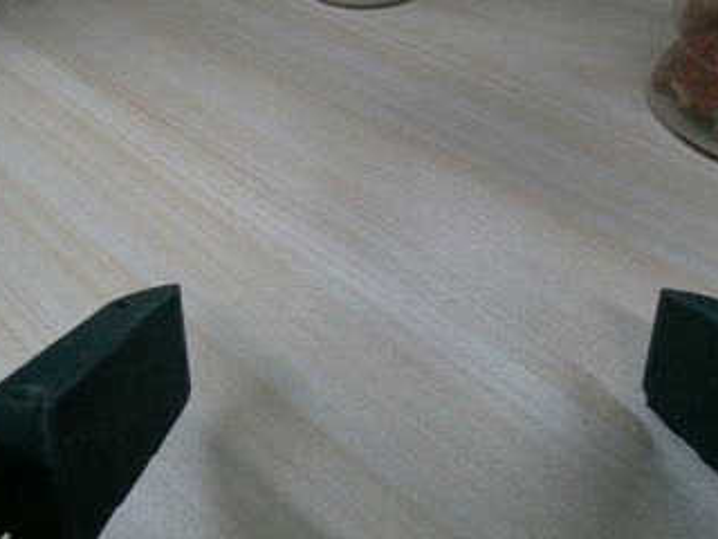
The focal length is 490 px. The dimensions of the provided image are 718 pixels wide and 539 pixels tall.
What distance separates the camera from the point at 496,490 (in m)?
0.10

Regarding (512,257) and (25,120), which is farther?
(25,120)

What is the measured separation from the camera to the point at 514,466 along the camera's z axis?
97 millimetres

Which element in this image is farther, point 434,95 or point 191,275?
point 434,95

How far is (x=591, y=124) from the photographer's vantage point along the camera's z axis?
144 millimetres

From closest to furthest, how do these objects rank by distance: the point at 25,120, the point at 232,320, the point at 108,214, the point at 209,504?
the point at 209,504
the point at 232,320
the point at 108,214
the point at 25,120

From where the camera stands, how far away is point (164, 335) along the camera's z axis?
3.05 inches

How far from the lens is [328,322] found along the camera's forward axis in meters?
0.12

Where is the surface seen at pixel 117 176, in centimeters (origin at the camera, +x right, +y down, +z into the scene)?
(-7.2, -2.8, 14.6)

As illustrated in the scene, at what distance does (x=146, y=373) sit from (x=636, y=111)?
0.15 m

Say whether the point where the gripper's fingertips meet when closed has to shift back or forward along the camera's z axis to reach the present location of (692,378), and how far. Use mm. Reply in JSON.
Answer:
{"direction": "back", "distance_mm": 38}

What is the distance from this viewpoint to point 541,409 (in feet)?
0.34

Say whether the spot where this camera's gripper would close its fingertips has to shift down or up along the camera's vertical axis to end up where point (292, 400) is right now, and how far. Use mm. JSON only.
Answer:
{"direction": "down", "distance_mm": 22}

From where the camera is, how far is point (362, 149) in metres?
0.14

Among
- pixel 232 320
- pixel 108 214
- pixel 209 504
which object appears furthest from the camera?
pixel 108 214

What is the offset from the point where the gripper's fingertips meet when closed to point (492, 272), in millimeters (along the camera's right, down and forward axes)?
(21, -6, 8)

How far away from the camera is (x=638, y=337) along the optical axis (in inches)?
4.29

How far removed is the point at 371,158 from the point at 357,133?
0.01 meters

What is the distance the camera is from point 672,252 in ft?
0.39

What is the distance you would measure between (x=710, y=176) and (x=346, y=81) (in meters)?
0.11

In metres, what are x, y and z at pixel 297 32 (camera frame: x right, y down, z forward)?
(-0.022, -0.086, 0.177)

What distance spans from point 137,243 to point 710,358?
12.9 centimetres

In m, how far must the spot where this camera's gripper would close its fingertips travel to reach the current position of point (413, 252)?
0.02

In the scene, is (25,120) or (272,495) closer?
(272,495)

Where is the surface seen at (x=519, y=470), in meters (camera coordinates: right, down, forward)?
(0.032, 0.040, 0.096)

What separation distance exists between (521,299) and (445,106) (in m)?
0.07
